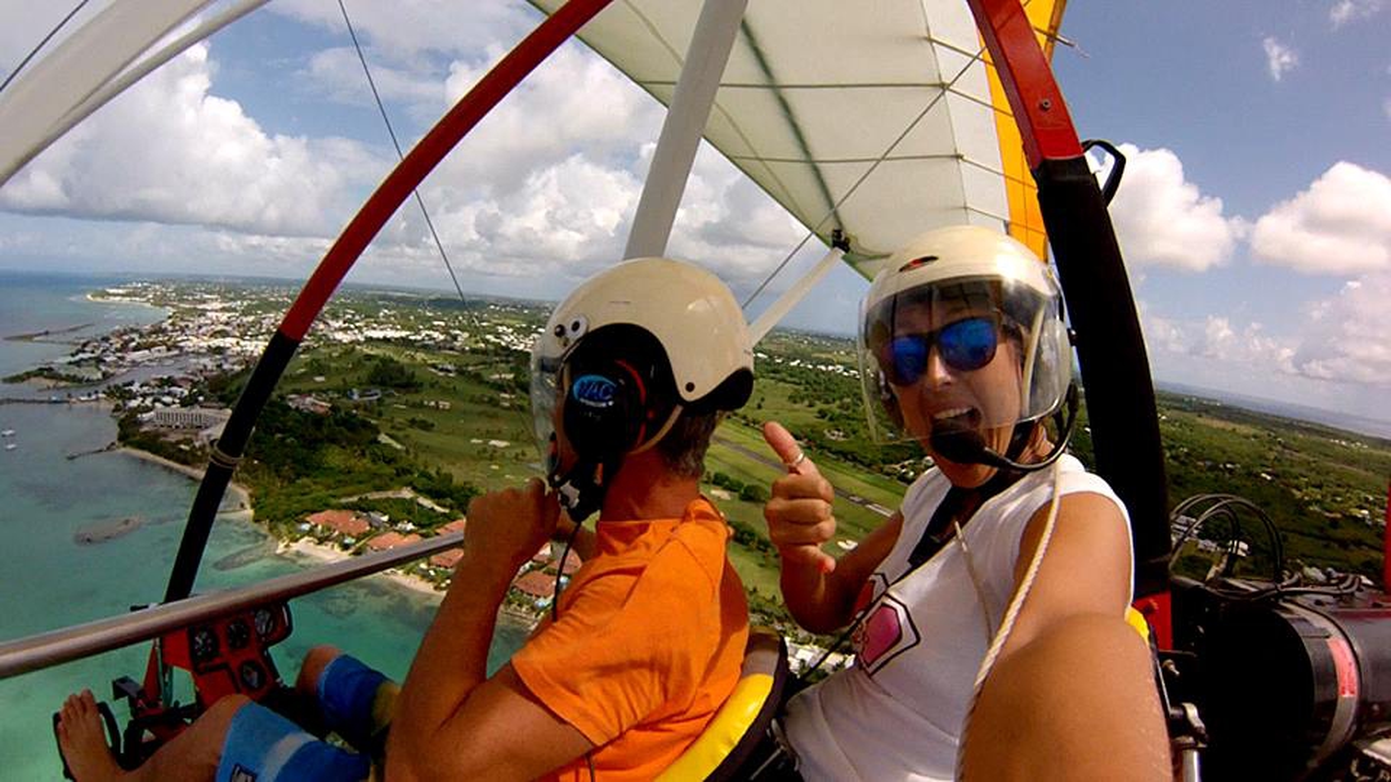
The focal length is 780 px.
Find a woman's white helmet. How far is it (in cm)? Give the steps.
Pixel: (943, 303)
Opposite edges: (859, 342), (1062, 313)
Size in pixels = √((1062 − 859)² + (342 − 313)²) = 205 px
Actual size ≈ 24.1 cm
Depth = focal length × actual size ÷ size in pixels = 780 × 24.1 ÷ 205 = 91.7 cm
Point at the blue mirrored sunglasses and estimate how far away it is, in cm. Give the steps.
Pixel: (948, 345)
Opposite edges: (880, 365), (999, 332)
Size in pixels = √((999 − 880)² + (365 − 332)²) = 123 px
Actual size ≈ 14.2 cm
Depth = focal length × actual size ÷ size in pixels = 780 × 14.2 ÷ 123 = 90.0 cm
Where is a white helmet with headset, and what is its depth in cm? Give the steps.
Pixel: (635, 365)
Opposite edges: (545, 449), (719, 281)
Size in pixels = √((719 − 545)² + (449 − 281)²) = 242 px
Actual size ≈ 29.9 cm
Depth = focal length × actual size ÷ size in pixels = 780 × 29.9 ÷ 242 = 96.4 cm
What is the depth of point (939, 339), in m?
0.90
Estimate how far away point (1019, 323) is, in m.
0.89
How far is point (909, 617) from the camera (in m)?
0.88
